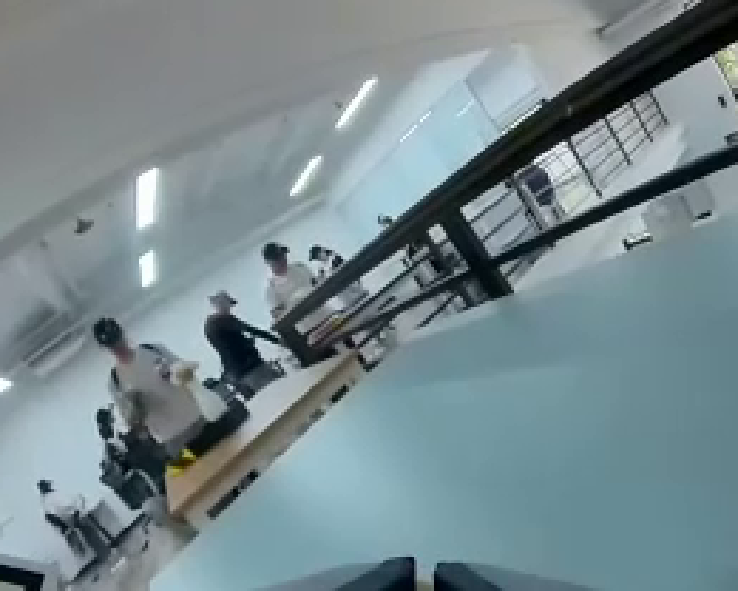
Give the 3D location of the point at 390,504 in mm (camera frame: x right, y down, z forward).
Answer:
(18, 209, 400)

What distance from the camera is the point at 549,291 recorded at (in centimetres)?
69.9

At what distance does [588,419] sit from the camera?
1.035ft

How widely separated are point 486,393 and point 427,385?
7.14 inches

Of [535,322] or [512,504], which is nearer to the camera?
[512,504]

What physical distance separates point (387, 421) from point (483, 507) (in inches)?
13.14

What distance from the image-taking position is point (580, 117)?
70.4 cm

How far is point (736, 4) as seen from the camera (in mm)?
418

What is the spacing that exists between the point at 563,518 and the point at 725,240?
1.370 ft

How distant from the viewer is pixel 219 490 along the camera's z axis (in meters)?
1.197

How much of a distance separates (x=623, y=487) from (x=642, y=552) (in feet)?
0.186

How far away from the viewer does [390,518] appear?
1.225 ft

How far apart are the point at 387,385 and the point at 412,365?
6.3 cm

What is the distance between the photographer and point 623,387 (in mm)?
319

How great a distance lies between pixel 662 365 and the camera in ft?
1.008

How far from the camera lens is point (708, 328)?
30.5 centimetres

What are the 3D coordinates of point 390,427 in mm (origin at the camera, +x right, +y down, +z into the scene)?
(29, 190, 599)

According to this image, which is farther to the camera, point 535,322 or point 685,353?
point 535,322

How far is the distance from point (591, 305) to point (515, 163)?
0.442 m

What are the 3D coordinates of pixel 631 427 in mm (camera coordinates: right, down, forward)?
(192, 94, 269)

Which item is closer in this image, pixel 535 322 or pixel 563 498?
pixel 563 498
